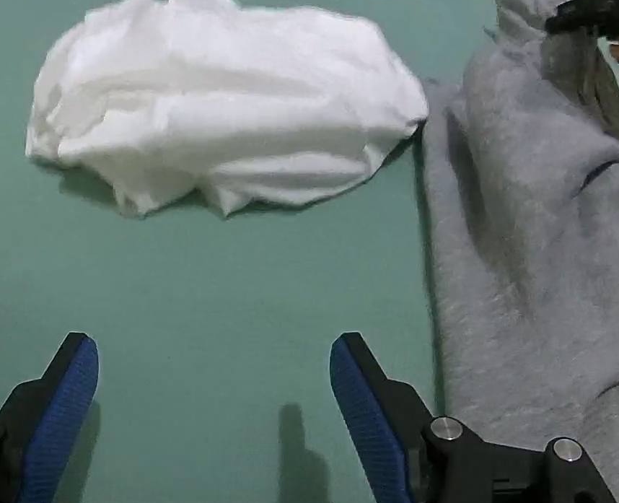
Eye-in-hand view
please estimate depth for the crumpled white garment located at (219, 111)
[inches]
The range from the camera to the crumpled white garment located at (219, 111) is 7.6 inches.

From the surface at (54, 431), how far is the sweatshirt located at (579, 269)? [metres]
From the surface at (54, 431) to the sweatshirt located at (579, 269) it is 0.224 metres.

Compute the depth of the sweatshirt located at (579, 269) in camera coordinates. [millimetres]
The sweatshirt located at (579, 269) appears at a camera distance of 196 millimetres.

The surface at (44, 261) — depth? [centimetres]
The estimated depth of the surface at (44, 261) from the camera is 17.7 centimetres.

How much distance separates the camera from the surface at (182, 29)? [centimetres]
The surface at (182, 29) sits 21.2 centimetres from the camera.

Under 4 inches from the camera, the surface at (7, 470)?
yes

